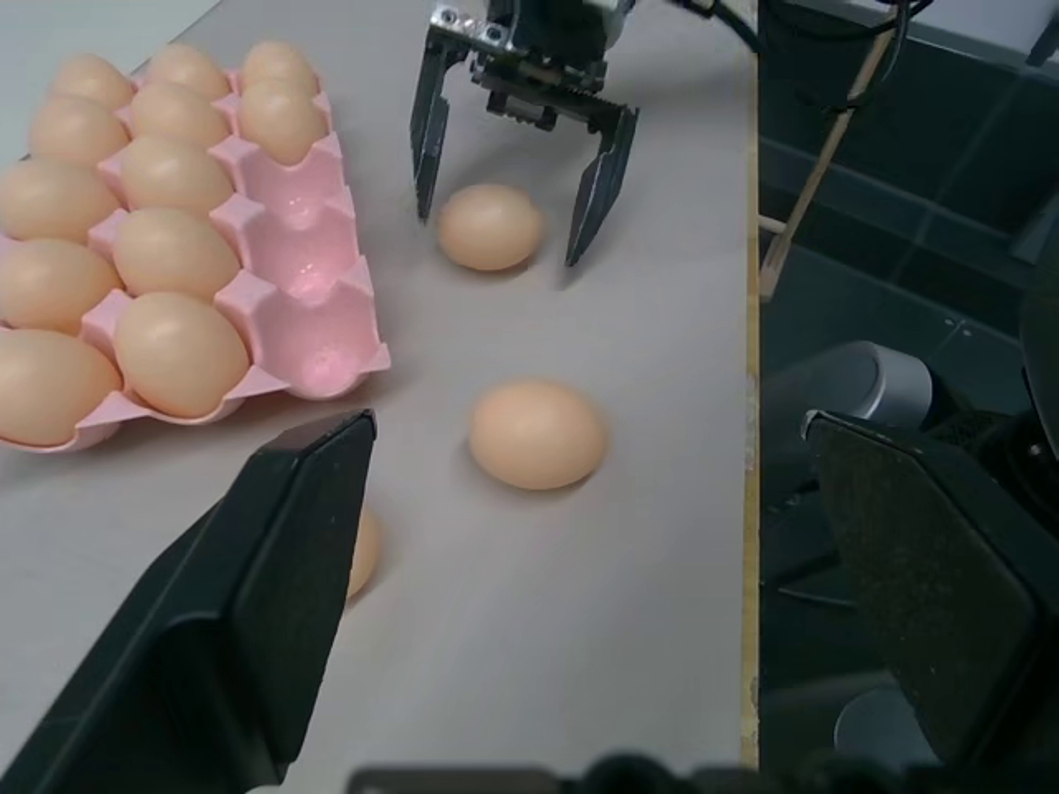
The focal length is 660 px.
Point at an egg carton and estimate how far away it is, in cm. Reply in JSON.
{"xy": [300, 301], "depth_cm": 25.2}
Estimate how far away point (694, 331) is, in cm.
28.8
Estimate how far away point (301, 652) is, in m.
0.07
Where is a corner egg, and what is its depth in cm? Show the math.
Location: (57, 379)
Opposite edges: (60, 334), (60, 444)
Span in pixels = 444 - 334 = 110 px
Physical span ~ 3.6 cm
Depth = focal length * physical span / span in pixels = 660 * 3.6 / 110 = 21.6 cm
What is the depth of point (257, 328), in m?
0.24
